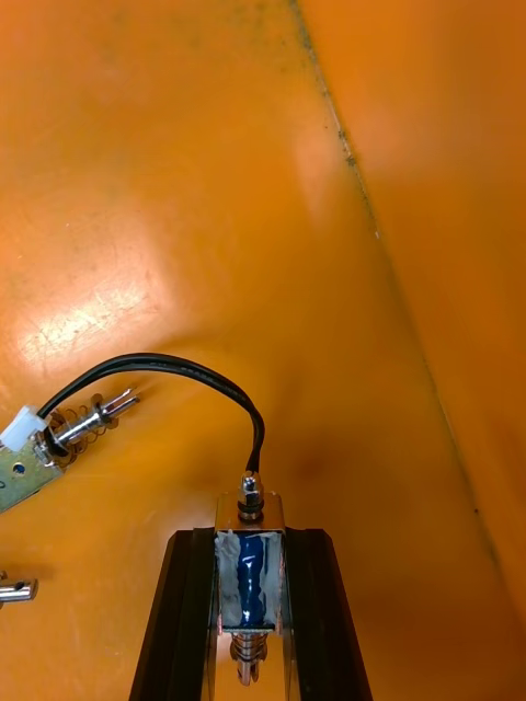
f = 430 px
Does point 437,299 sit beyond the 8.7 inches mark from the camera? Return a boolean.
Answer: false
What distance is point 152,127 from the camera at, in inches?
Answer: roughly 4.1 inches
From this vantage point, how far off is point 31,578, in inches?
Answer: roughly 4.7 inches
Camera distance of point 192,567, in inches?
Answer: roughly 3.4 inches
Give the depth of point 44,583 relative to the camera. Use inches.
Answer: roughly 4.9 inches
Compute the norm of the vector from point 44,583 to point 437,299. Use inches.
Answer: roughly 5.2 inches
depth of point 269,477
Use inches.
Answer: roughly 4.8 inches
